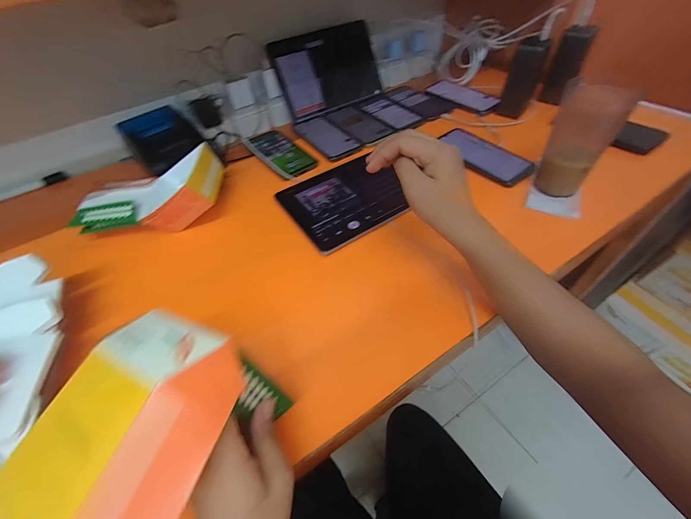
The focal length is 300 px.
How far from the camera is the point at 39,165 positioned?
22.53 inches

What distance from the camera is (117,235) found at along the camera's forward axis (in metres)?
0.463

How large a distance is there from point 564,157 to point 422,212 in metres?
0.301

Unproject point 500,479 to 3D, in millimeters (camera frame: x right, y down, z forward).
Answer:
(486, 687, 929)

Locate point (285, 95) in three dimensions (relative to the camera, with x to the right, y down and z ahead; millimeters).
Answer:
(-131, -355, 645)

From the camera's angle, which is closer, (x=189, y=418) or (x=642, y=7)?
(x=189, y=418)

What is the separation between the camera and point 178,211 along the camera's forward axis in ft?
1.404

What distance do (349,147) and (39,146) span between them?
585mm

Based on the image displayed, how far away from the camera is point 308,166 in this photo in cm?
55.2

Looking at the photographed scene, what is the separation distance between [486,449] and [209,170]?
1.139 metres

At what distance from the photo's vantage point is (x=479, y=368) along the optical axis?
1.032 metres

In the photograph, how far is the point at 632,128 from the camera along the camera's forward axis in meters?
0.536

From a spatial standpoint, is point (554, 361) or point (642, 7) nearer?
point (554, 361)

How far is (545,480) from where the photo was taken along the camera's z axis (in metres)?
0.895

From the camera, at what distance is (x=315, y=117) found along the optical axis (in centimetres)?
65.8

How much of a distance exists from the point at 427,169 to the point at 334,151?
1.152ft

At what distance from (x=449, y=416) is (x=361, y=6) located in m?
1.274

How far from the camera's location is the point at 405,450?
2.187ft

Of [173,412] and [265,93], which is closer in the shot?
[173,412]

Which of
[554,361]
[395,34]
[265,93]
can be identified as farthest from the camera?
[395,34]

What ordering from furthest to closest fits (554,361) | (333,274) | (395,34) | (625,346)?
1. (395,34)
2. (333,274)
3. (554,361)
4. (625,346)

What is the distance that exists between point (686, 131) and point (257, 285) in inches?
33.74

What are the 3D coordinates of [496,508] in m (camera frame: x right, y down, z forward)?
(0.296, 0.490, 0.584)
